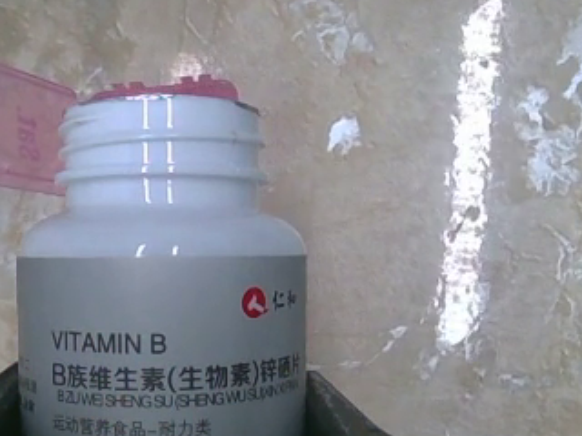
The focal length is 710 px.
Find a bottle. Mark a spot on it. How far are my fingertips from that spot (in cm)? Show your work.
Where the fingertips would meet: at (168, 382), depth: about 14.8 cm
Bottle: at (162, 291), depth: about 10.5 cm
Forward = object depth - fingertip depth = 10.5 - 14.8 = -4.3 cm
Right of the fingertips: about 0.2 cm
Down from the fingertips: about -2.1 cm
Straight-line distance = sqrt(forward^2 + right^2 + down^2) = sqrt((-4.3)^2 + 0.2^2 + (-2.1)^2) = 4.8 cm
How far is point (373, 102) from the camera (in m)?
0.196
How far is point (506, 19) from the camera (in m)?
0.193
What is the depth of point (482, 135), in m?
0.193
